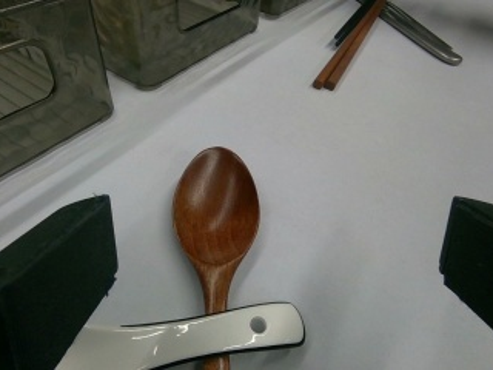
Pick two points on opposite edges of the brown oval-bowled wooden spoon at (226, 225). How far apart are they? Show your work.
Actual size ≈ 3.9 cm
Edges: (179, 238), (258, 218)
Size in pixels = √((258 - 179)² + (238 - 218)²) = 81 px
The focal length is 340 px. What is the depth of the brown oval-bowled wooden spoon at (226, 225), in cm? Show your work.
Depth = focal length × actual size / size in pixels = 340 × 3.9 / 81 = 16.4 cm
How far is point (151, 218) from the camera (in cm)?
17.0
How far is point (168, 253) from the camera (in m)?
0.158
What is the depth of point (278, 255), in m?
0.164
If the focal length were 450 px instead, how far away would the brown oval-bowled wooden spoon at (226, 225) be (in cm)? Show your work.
Depth = focal length × actual size / size in pixels = 450 × 3.9 / 81 = 21.7 cm
